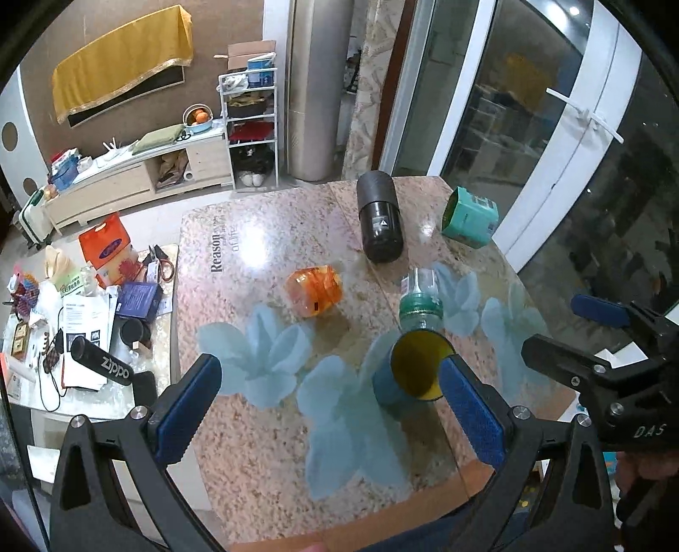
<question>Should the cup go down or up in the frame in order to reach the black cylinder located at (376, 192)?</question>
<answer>Up.</answer>
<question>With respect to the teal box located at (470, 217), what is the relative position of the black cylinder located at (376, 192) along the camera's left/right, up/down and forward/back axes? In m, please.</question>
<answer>Left 0.184 m, up 0.039 m and forward 0.010 m.</answer>
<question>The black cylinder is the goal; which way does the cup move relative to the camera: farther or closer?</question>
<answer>Farther.</answer>
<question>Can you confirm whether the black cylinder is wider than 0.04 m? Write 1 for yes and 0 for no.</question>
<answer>1</answer>
